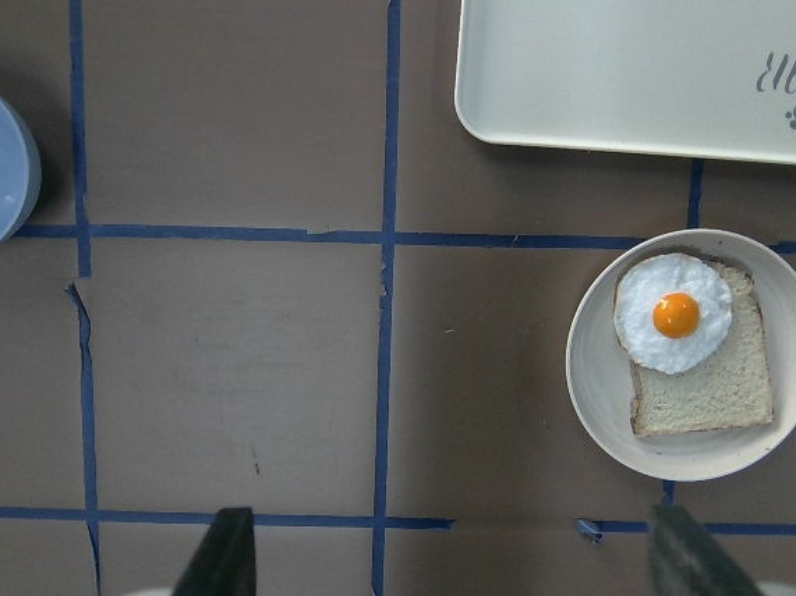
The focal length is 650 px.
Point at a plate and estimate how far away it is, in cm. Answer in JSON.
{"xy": [597, 365], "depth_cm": 52.0}
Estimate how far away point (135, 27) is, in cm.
49.1
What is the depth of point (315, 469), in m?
0.538
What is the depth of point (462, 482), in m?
0.540
